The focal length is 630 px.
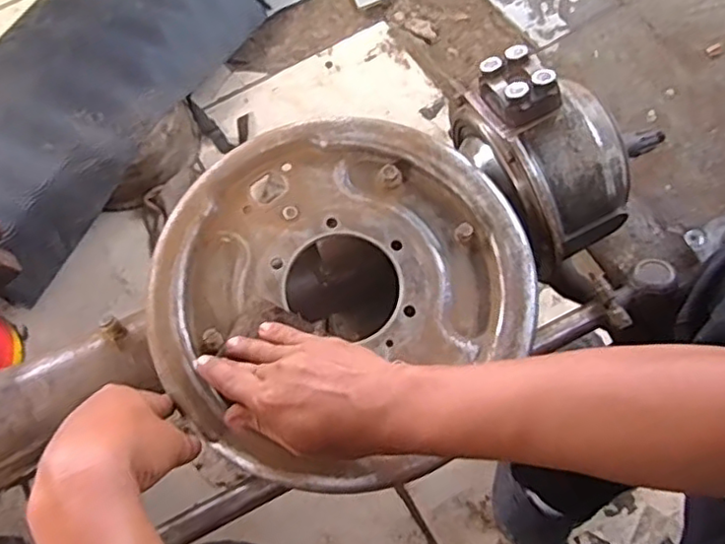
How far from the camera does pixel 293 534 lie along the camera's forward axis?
0.754m

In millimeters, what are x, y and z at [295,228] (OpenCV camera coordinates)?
(-56, -36, 521)

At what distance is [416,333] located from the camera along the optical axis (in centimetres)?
49.0

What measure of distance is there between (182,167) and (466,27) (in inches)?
20.98

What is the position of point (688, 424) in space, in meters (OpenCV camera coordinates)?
(0.162, 0.076, 0.312)

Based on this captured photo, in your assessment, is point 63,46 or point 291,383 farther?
point 63,46

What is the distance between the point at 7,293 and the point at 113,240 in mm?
169

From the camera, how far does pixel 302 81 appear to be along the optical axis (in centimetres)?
103.2

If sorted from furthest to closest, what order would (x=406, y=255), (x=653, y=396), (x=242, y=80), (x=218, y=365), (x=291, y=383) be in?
(x=242, y=80) > (x=406, y=255) > (x=218, y=365) > (x=291, y=383) > (x=653, y=396)

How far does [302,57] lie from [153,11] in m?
0.243

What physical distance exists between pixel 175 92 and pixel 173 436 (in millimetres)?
652

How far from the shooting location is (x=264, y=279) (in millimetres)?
507

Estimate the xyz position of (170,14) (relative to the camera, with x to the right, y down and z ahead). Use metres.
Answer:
(-0.296, -0.398, 0.969)

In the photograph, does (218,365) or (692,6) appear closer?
(218,365)

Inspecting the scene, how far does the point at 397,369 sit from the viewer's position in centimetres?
39.6

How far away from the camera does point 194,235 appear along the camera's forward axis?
511mm

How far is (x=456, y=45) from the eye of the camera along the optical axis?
1.062m

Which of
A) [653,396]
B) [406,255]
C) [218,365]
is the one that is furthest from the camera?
[406,255]

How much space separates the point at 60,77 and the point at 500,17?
0.703 m

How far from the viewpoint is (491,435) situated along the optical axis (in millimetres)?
358

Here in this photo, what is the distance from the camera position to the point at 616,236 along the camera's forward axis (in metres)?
0.878

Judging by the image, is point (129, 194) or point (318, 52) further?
point (318, 52)

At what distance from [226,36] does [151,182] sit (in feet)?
0.859
